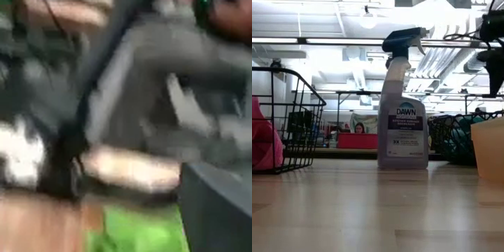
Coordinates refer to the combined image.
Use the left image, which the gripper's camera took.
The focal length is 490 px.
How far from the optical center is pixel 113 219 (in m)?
0.696

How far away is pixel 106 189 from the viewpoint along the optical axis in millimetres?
867

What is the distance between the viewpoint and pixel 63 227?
0.782 meters

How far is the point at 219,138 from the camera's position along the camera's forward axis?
2684 mm

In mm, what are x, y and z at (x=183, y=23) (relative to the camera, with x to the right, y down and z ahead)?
(240, -454, 2221)

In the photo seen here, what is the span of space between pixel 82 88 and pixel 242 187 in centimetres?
65.6

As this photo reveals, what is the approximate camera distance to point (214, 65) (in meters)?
2.281

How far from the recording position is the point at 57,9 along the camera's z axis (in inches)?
71.55

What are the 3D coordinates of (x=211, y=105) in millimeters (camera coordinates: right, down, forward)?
(393, -101, 2445)

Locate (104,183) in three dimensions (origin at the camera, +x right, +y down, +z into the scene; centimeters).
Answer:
(-4.3, 9.9, 87.9)

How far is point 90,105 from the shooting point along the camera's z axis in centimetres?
76.1

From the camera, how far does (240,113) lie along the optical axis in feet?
8.002

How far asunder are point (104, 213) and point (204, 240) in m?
0.628

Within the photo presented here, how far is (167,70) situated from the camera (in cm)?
227.5

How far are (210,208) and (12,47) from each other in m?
3.043
